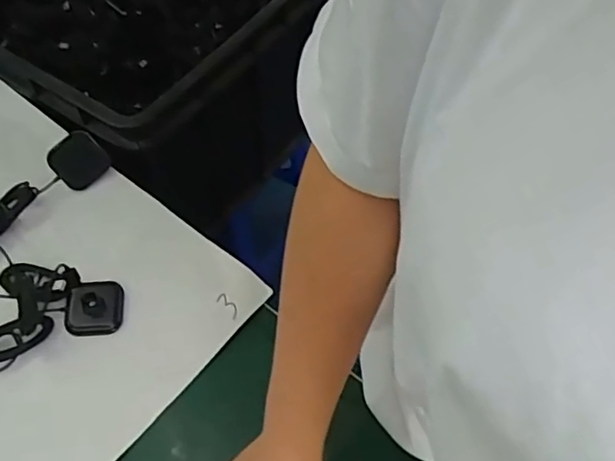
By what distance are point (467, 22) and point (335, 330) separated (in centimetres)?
25.3

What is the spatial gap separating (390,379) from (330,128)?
237 mm

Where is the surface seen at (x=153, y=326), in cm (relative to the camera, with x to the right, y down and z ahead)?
(-16.5, 10.3, 64.1)

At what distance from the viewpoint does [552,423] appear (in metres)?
0.22

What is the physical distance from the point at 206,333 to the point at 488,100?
18.96 inches

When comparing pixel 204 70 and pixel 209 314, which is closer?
pixel 209 314

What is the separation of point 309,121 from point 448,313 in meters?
0.18

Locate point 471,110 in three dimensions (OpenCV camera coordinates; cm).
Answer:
(6.1, -4.5, 23.0)

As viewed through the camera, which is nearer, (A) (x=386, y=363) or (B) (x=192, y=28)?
(A) (x=386, y=363)

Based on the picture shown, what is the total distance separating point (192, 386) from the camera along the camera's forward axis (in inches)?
23.21

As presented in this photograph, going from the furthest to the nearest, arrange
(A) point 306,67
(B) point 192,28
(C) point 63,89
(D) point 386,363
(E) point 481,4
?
(B) point 192,28 → (C) point 63,89 → (D) point 386,363 → (A) point 306,67 → (E) point 481,4

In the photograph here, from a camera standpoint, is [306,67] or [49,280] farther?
[49,280]

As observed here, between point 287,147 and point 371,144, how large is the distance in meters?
0.75

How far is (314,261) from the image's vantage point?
0.41 metres

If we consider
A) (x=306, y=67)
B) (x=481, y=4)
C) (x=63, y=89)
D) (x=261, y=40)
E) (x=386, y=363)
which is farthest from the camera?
(x=261, y=40)

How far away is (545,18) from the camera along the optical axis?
0.655ft

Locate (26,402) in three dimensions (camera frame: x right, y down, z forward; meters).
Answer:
(-0.288, 0.176, 0.604)

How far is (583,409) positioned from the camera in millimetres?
206

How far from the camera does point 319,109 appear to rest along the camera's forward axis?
0.37 metres

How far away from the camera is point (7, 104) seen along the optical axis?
79.1cm

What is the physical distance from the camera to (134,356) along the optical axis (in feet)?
2.09

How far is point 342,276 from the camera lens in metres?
0.41

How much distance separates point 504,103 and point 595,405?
106 millimetres
